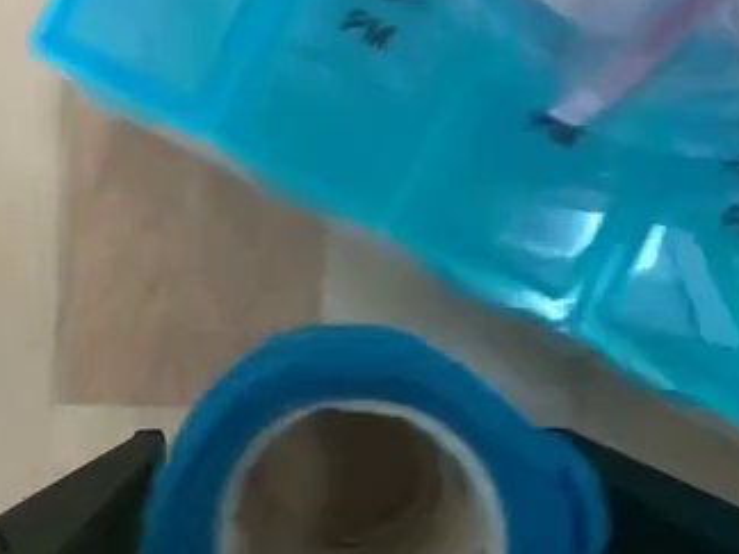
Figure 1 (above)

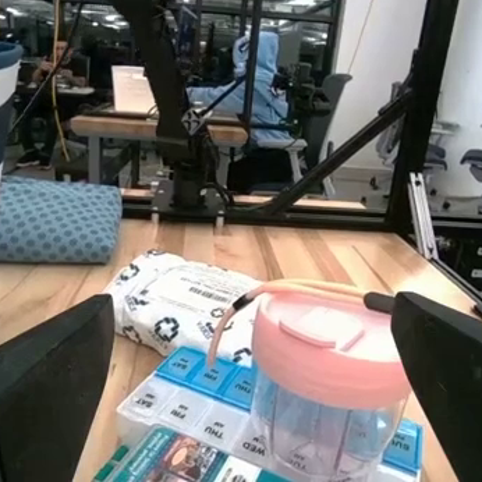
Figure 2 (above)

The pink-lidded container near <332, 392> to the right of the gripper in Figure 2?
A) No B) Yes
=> B
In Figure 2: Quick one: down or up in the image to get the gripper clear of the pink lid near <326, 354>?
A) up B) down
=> A
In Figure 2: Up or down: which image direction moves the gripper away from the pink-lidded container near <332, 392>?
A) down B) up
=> B
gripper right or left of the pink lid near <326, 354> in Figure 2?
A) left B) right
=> A
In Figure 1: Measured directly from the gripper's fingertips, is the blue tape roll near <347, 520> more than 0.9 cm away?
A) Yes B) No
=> A
